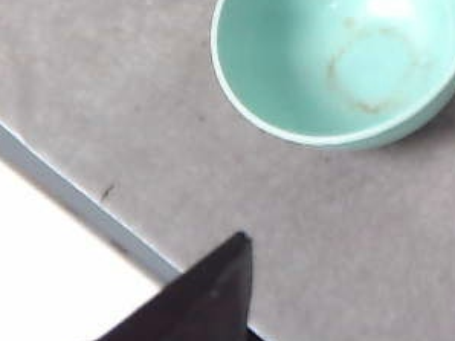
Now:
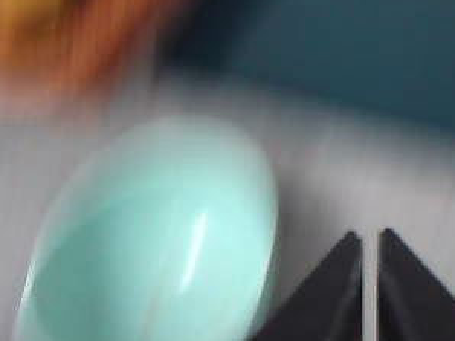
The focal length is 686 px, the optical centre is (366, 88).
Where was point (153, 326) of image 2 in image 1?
[333, 82]
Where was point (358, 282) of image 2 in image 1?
on the gripper
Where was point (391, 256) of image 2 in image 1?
on the gripper
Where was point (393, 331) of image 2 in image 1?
on the gripper
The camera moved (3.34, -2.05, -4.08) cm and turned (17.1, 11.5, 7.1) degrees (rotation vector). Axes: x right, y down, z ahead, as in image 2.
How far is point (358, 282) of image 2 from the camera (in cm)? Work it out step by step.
Same point in image 1: it moves with the camera, so can't triangulate
Depth ≈ 10.6 cm
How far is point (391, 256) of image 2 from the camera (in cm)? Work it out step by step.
Same point in image 1: it moves with the camera, so can't triangulate
Depth ≈ 10.9 cm
